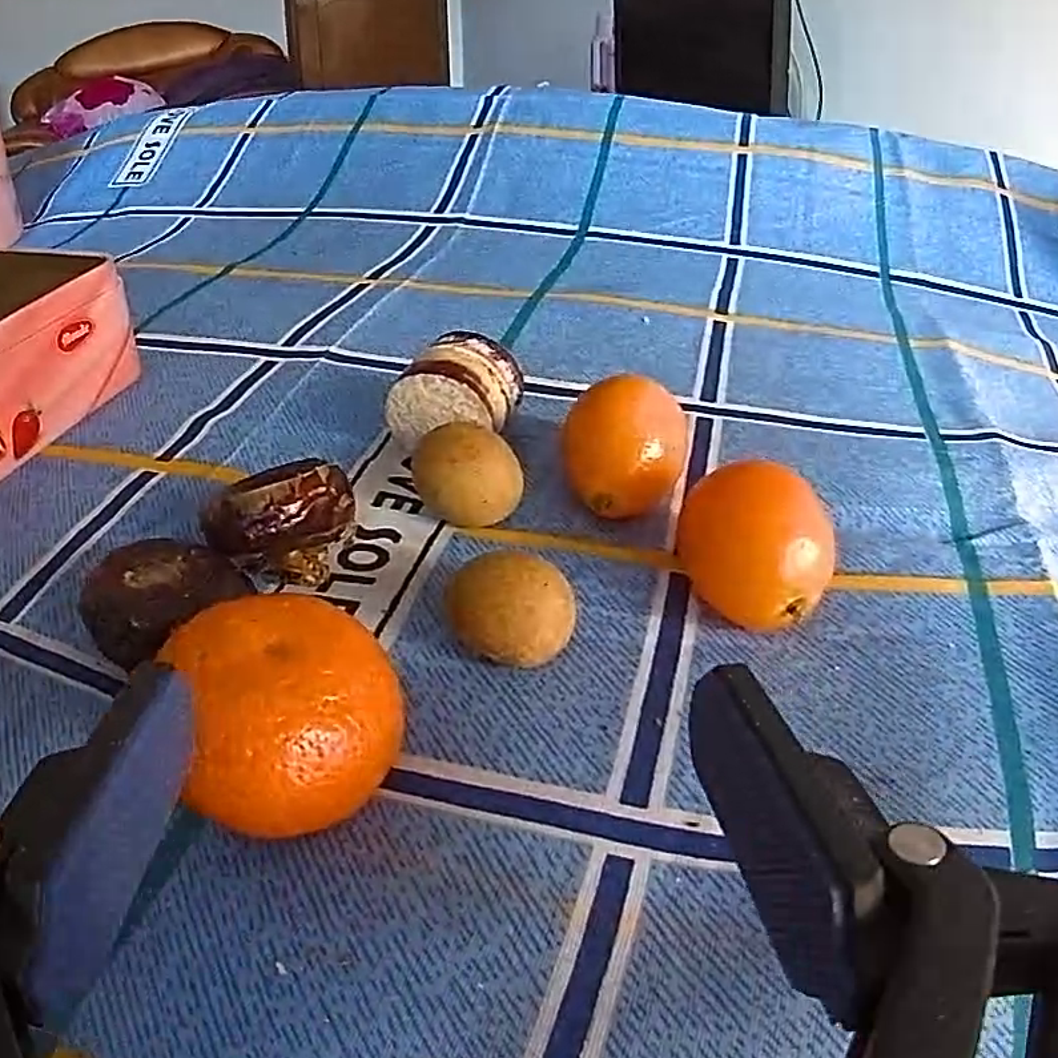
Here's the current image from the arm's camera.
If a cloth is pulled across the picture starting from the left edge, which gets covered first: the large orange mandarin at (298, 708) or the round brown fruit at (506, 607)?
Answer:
The large orange mandarin
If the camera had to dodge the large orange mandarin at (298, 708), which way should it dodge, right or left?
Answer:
Right
